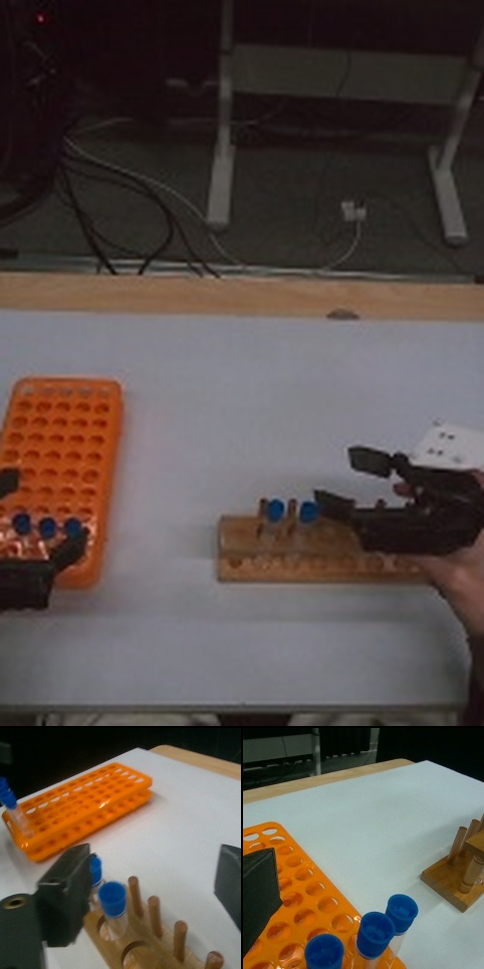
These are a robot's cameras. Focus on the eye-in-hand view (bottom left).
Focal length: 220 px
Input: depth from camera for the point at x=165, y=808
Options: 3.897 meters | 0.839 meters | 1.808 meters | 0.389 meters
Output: 0.389 meters
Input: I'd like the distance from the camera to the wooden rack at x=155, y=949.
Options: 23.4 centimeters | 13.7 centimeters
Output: 13.7 centimeters
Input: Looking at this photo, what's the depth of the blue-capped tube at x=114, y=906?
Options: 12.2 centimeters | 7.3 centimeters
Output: 12.2 centimeters
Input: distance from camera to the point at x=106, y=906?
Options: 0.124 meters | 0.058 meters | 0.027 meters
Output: 0.124 meters
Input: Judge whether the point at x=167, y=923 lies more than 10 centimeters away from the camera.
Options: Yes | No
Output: Yes
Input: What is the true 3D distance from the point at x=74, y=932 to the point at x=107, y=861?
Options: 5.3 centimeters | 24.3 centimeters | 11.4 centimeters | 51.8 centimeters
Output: 24.3 centimeters
